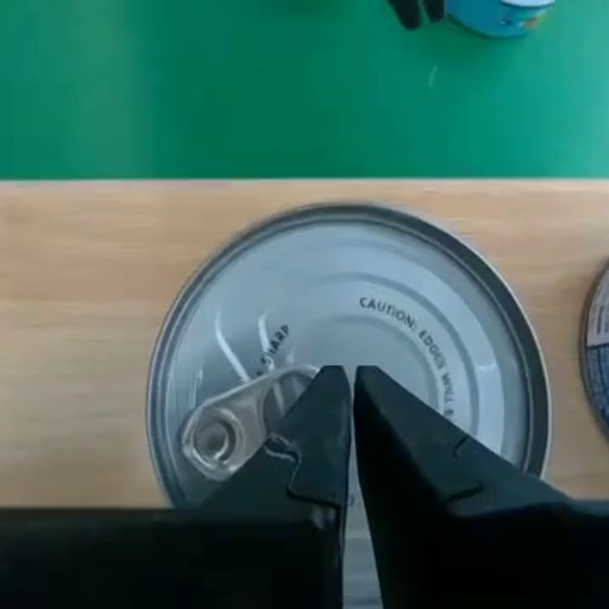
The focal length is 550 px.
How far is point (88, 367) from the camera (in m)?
0.137
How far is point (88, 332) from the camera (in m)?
0.139
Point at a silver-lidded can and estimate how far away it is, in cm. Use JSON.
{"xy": [347, 286], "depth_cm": 12.2}
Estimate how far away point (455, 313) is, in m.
0.124
